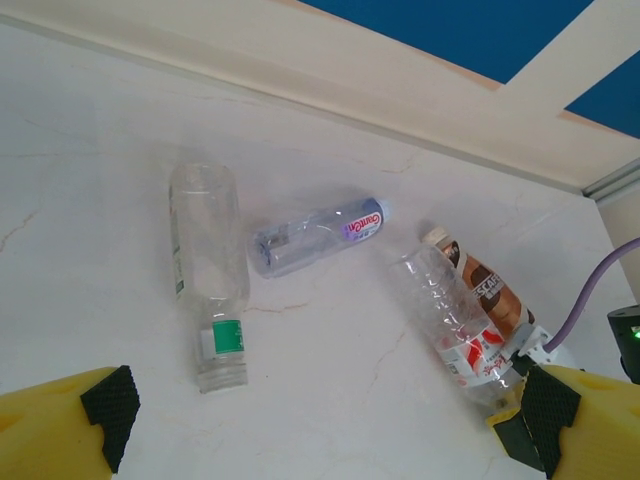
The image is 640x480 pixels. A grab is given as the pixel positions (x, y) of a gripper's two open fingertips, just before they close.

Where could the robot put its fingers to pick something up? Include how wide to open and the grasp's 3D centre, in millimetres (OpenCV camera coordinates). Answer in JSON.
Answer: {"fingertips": [[160, 278], [252, 272]], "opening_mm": 83, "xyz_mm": [-103, 33, 363]}

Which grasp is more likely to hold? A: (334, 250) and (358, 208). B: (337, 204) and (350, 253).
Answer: B

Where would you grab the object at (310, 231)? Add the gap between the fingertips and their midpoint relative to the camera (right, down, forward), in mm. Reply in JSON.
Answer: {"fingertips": [[317, 208], [342, 259]], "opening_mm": 66, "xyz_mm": [11, -7, 447]}

